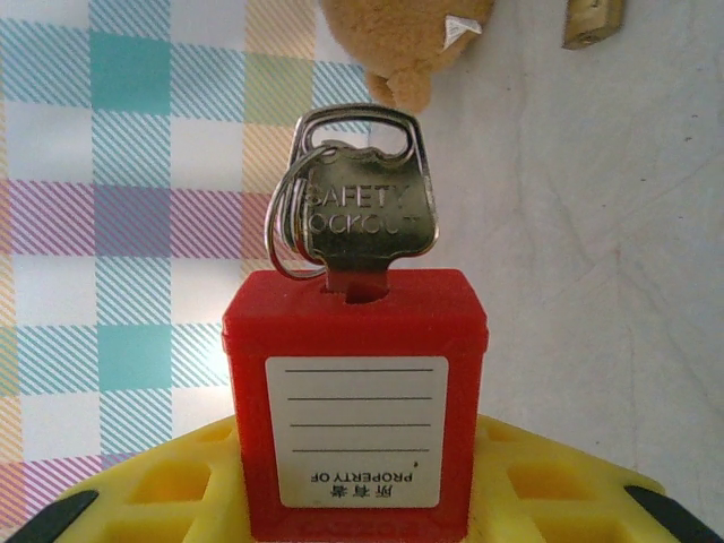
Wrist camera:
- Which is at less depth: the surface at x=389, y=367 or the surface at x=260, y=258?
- the surface at x=389, y=367
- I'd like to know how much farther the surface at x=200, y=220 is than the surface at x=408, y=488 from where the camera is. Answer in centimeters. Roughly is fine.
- around 50 centimetres
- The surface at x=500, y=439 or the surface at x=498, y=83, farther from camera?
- the surface at x=498, y=83
